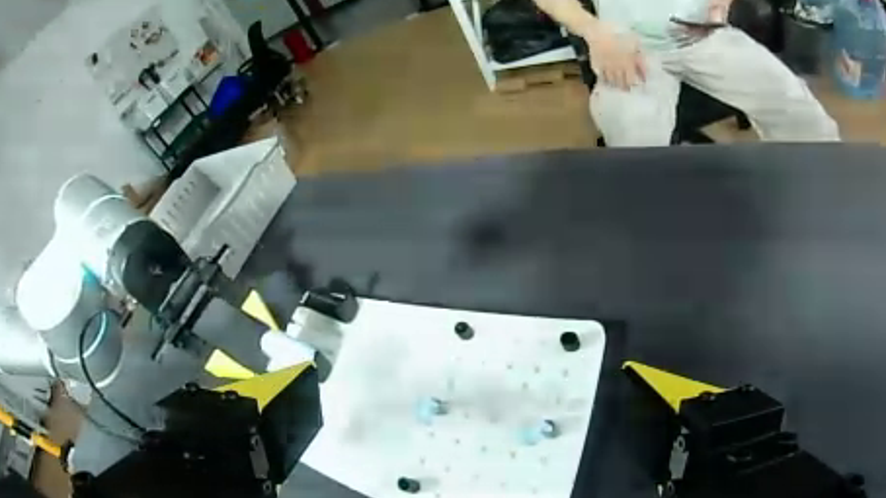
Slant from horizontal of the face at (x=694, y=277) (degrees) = 0
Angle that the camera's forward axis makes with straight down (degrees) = 47
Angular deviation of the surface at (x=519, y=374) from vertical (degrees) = 90
